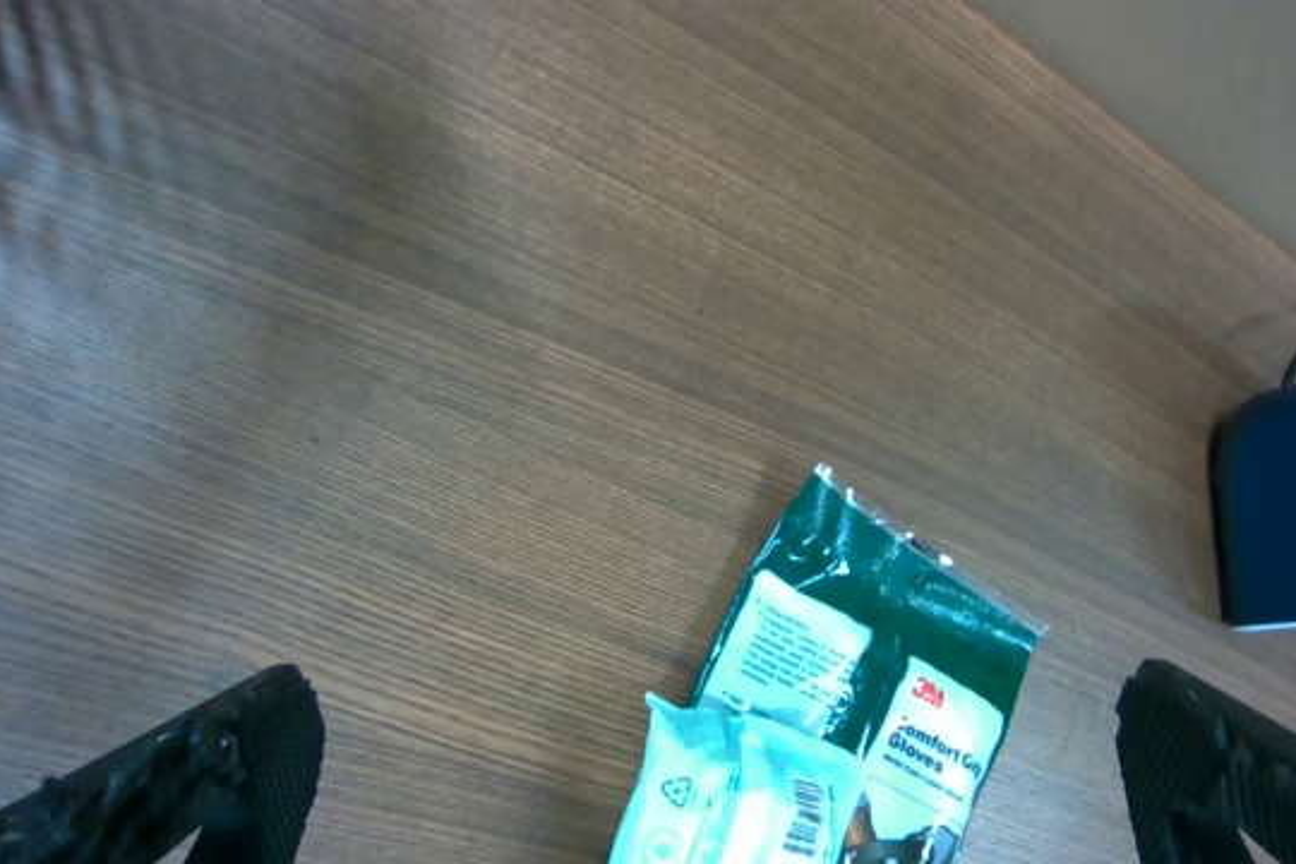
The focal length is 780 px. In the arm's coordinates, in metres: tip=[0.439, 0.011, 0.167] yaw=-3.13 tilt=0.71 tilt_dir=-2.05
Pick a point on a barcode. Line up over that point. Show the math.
Barcode: at (805, 829)
Going straight down, the gripper lands at: (515, 609)
Gap right in the picture: about 0.093 m
Gap up in the picture: about -0.071 m
Picture right, in the arm's axes = (cos(yaw), sin(yaw)) = (cos(-3.13), sin(-3.13)) = (-1.000, -0.012)
Picture up, in the arm's axes = (-sin(yaw), cos(yaw)) = (0.012, -1.000)
Move = gap right * picture right + gap up * picture up = 0.093 * (-1.000, -0.012) + (-0.071) * (0.012, -1.000) = (-0.094, 0.070) m
New position = tip + move = (0.439, 0.011) + (-0.094, 0.070) = (0.345, 0.081) m
Length of the move = sqrt((-0.094)^2 + 0.070^2) = 0.117 m
Lined up before the move (within 0.02 m)? 0.117 >= 0.02, so no
